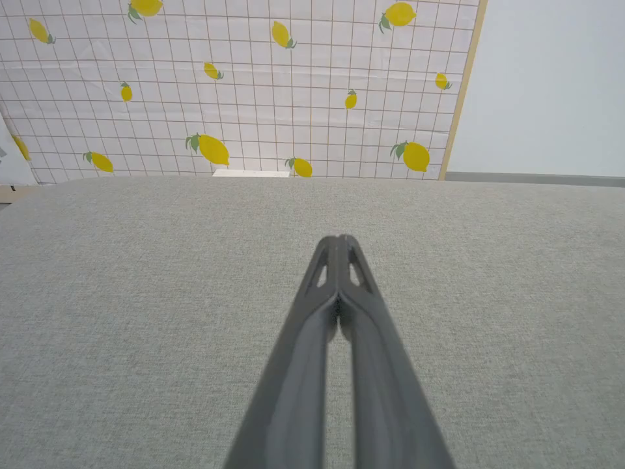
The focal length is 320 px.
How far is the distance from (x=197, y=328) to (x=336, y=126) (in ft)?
2.489

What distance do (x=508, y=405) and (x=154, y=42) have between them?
0.958 metres

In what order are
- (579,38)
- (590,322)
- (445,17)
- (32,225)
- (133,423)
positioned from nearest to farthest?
(133,423) < (590,322) < (32,225) < (445,17) < (579,38)

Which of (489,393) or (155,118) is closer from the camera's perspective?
(489,393)

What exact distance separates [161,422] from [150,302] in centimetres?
9.2

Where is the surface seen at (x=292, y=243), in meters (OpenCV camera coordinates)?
(-0.018, 0.008, 0.297)

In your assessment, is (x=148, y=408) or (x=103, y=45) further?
(x=103, y=45)

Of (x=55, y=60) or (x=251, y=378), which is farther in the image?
(x=55, y=60)

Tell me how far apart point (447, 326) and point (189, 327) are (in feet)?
0.588

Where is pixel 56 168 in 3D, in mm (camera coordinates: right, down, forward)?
(-789, -204, 977)

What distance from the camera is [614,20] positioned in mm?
830

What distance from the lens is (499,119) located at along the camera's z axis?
1.013 meters

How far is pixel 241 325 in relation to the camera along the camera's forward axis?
224 mm

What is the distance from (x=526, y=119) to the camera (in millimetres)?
1010

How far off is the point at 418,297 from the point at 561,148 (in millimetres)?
1204

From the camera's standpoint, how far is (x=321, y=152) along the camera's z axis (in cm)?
91.5

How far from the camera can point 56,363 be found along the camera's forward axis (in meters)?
0.205

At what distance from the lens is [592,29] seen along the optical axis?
0.847 metres

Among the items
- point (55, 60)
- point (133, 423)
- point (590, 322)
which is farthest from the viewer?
point (55, 60)

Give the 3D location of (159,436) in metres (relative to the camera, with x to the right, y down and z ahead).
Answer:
(-0.082, 0.108, 0.172)

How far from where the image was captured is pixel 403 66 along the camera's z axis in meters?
0.775

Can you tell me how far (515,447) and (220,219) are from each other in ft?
0.972

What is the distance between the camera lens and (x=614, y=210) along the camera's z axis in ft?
1.214
